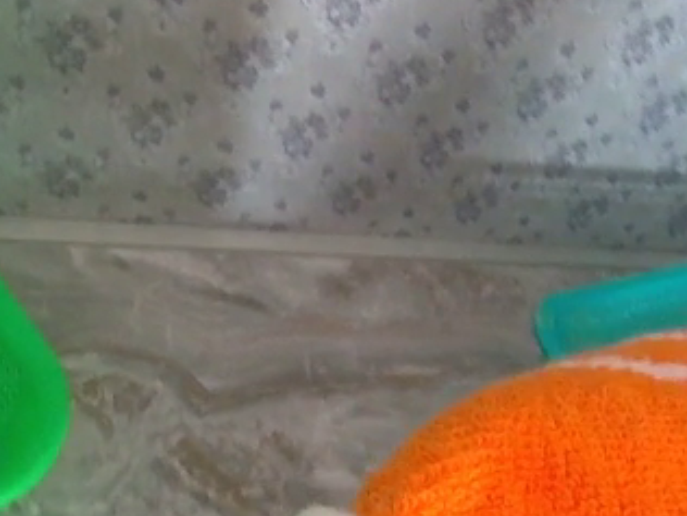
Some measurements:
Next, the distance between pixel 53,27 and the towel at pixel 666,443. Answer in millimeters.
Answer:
My estimate is 522 millimeters.
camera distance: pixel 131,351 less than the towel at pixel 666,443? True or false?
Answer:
False
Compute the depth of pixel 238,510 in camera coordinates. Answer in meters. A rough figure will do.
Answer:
Somewhere near 0.57 meters.
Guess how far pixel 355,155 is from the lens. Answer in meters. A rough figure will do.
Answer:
Approximately 0.69 meters.
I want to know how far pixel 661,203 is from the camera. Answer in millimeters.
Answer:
Somewhere near 807 millimeters.
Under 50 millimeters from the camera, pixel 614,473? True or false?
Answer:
False
